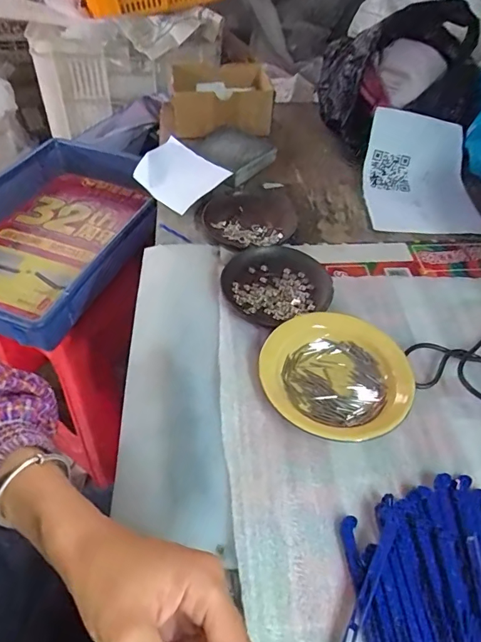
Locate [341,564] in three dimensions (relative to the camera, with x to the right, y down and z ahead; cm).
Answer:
(7.1, 17.0, 31.5)

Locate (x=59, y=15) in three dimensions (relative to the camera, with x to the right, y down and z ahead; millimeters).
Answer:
(-413, -694, 1025)

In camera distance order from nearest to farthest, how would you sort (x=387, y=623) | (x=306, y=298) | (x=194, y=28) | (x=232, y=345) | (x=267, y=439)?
(x=387, y=623), (x=267, y=439), (x=232, y=345), (x=306, y=298), (x=194, y=28)

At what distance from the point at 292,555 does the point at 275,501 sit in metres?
0.04

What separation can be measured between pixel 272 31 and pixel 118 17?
40.5 cm

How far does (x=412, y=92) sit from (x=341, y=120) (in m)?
0.11

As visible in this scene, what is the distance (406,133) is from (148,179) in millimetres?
369

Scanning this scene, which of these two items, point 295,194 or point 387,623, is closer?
point 387,623

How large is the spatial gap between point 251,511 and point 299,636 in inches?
3.17

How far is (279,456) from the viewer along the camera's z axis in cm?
36.7

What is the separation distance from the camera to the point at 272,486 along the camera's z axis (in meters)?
0.35

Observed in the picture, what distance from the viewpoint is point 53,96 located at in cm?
107.1

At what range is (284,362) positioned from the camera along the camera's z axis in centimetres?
42.3

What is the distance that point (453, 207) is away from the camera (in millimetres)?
618

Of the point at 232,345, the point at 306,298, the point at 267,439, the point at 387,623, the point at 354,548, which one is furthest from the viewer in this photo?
the point at 306,298

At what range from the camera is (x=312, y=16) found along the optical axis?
1.35 metres

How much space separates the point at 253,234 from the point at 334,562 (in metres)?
0.37

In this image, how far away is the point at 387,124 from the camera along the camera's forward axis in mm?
634

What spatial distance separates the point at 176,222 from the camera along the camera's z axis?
1.858 ft

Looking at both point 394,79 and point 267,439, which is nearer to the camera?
point 267,439

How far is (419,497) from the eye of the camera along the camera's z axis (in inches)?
13.40

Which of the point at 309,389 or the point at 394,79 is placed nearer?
the point at 309,389

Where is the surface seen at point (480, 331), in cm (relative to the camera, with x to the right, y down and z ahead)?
(24.9, 1.1, 46.8)
